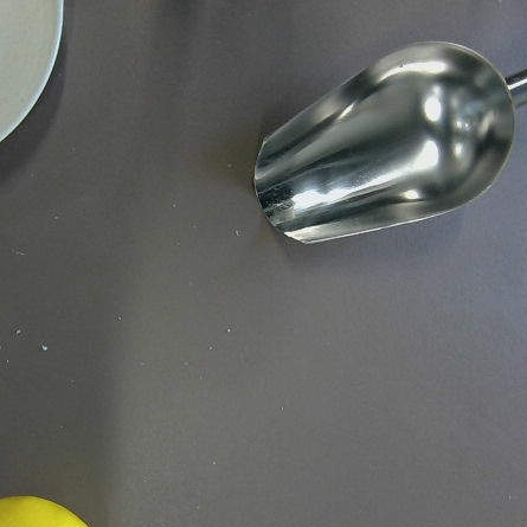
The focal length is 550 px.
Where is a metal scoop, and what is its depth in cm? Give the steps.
Pixel: (410, 139)
Opposite edges: (385, 58), (458, 205)
Size in pixels = sqrt((458 - 385)**2 + (205 - 58)**2) = 164 px
Physical size ~ 9.5 cm
Distance from the camera = focal length * physical size / size in pixels = 550 * 9.5 / 164 = 31.9 cm
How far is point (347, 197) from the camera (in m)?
0.332
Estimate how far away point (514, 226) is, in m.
0.356
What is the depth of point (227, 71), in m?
0.348
